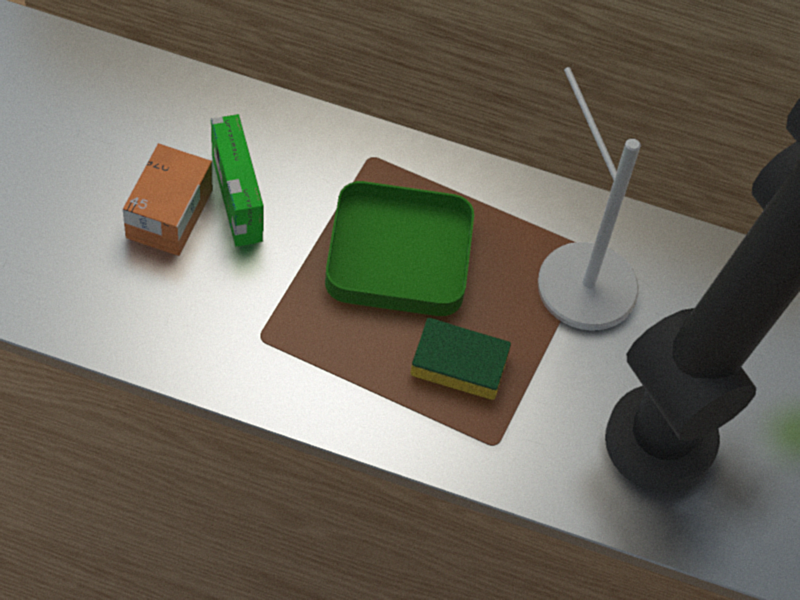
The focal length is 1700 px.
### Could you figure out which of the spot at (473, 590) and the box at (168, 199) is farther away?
The spot at (473, 590).

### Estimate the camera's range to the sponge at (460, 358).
~218 cm.

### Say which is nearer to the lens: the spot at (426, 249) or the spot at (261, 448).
The spot at (426, 249).

